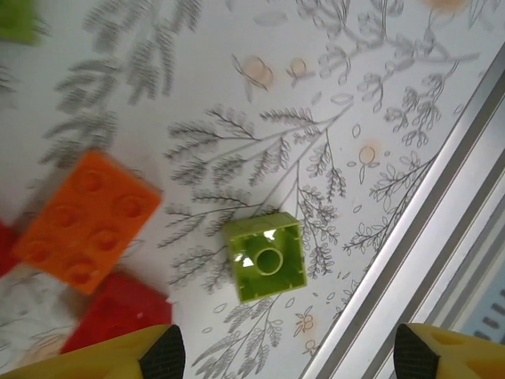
If the orange lego at pixel 88,220 were moved to exactly where the metal rail at pixel 439,240 is, would it look smaller in the photo?

yes

When the light green lego at pixel 266,256 is spotted before the metal rail at pixel 439,240 during a straight side-to-side glance across the photo, toward which side, left or right, is the glance moving?

right

Rebuilding this photo as paper cutout layers, should the metal rail at pixel 439,240 be placed behind the orange lego at pixel 88,220?

yes

For someone opposite the camera, to bring the orange lego at pixel 88,220 closer to the metal rail at pixel 439,240, should I say move it to your right or left?

left

If this photo were mirrored horizontally, which would appear on the left, the light green lego at pixel 266,256 or the orange lego at pixel 88,220?

the light green lego

